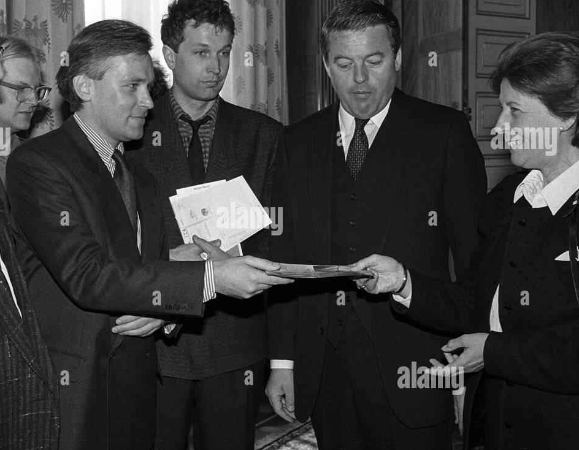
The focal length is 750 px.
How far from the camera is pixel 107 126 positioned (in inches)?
93.4

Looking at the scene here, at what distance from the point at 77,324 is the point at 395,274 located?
3.09 feet

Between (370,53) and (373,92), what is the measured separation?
13 centimetres

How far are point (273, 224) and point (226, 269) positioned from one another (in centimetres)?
37

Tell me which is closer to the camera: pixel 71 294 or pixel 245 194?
pixel 71 294

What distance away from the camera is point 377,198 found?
2389 mm

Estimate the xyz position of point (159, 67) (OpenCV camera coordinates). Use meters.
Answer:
(-0.60, -0.73, 3.46)

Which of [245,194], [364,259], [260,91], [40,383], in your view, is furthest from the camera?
[260,91]

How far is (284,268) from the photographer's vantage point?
2046mm

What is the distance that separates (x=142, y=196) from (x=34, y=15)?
8.04 feet

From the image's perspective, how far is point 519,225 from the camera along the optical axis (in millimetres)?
2060

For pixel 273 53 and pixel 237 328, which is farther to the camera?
pixel 273 53

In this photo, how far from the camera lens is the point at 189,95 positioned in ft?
9.20

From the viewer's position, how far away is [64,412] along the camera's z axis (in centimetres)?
208

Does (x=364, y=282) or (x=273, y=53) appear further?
(x=273, y=53)

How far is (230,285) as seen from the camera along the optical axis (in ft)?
7.42

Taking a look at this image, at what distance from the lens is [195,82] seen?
9.04 ft

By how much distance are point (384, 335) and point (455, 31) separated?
462 cm

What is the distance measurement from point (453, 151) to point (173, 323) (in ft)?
3.46

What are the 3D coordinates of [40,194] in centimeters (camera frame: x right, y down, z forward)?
(-73, -9, 217)

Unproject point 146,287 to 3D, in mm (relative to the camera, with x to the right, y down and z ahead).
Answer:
(-415, 181, 2162)

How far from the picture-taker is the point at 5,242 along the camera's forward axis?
190 cm

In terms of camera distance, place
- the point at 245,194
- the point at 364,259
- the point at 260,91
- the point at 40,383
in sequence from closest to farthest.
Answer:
the point at 40,383 → the point at 364,259 → the point at 245,194 → the point at 260,91
